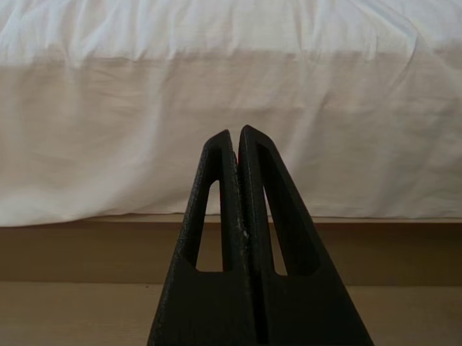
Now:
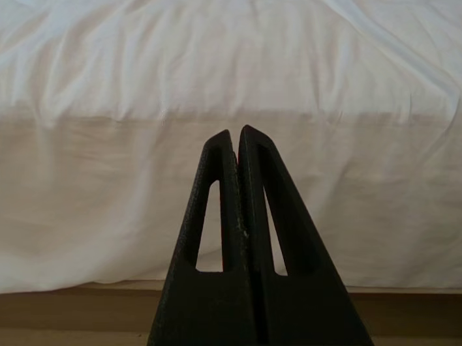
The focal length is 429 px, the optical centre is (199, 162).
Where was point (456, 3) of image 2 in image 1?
out of view
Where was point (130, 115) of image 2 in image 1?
[144, 55]
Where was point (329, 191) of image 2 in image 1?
[311, 121]
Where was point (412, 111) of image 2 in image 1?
[378, 49]
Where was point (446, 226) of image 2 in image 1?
[412, 155]
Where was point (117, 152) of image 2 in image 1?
[133, 88]
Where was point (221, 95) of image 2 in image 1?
[220, 38]
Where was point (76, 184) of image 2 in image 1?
[97, 119]
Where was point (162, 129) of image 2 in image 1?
[171, 68]
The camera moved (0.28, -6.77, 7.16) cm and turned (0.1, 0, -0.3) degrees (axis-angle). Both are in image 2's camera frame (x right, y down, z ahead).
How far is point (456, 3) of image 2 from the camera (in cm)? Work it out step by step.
Same point in image 1: out of view, so can't triangulate
Depth ≈ 41.0 cm
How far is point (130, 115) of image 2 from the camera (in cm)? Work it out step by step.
Same point in image 1: (144, 55)
Lens distortion: small
With the camera's turn undone = (144, 55) rotated by (-0.1, 0, 0.3) degrees = (145, 56)
Parallax in y = 56 - 115 = -59 px
Pixels from centre = 56 - 162 = -106 px
Depth = (focal length · move down - pixels from centre · move ahead) / parallax = (429 · (-6.77) - (-106) · 7.16) / (-59) = (-2904.33 - (-758.96)) / (-59) = -2145.37 / (-59) = 36.4 cm
